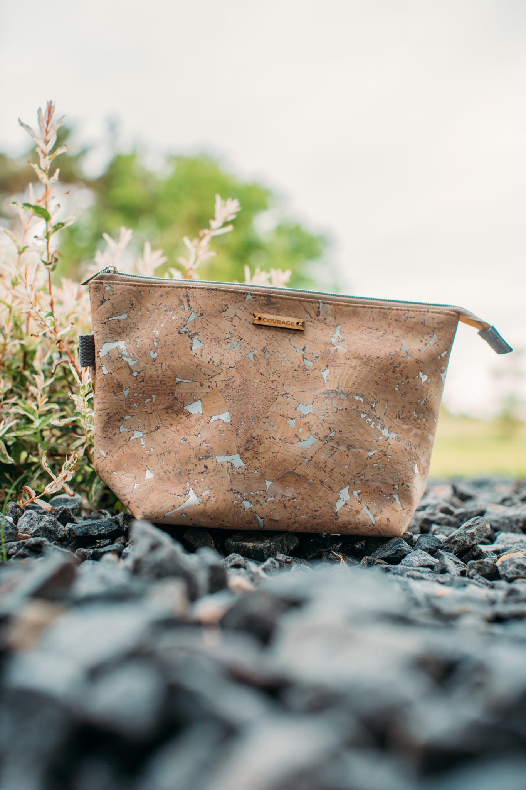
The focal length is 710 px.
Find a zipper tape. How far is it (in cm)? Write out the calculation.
Position in the image: (334, 298)
Edges: (91, 275), (501, 336)
Span in pixels = sqrt((501 - 91)**2 + (336 - 275)**2) = 415 px
Real span ~ 32.3 cm
Depth = focal length * real span / span in pixels = 710 * 32.3 / 415 = 55.3 cm
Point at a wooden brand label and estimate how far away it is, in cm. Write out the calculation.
Position in the image: (278, 321)
Edges: (254, 318), (303, 326)
Span in pixels = sqrt((303 - 254)**2 + (326 - 318)**2) = 50 px
Real span ~ 3.7 cm
Depth = focal length * real span / span in pixels = 710 * 3.7 / 50 = 52.5 cm
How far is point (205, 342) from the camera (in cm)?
52.1
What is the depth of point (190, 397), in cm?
52.2
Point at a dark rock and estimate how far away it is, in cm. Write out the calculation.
Position in the image: (127, 701)
Edges: (83, 718), (165, 686)
Span in pixels = sqrt((165 - 83)**2 + (718 - 686)**2) = 88 px
Real span ~ 3.4 cm
Depth = focal length * real span / span in pixels = 710 * 3.4 / 88 = 27.4 cm
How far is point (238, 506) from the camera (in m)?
0.519
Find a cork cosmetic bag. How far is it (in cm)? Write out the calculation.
Position in the image: (266, 402)
Edges: (96, 389), (437, 415)
Span in pixels = sqrt((437 - 96)**2 + (415 - 389)**2) = 342 px
Real span ~ 25.1 cm
Depth = focal length * real span / span in pixels = 710 * 25.1 / 342 = 52.1 cm
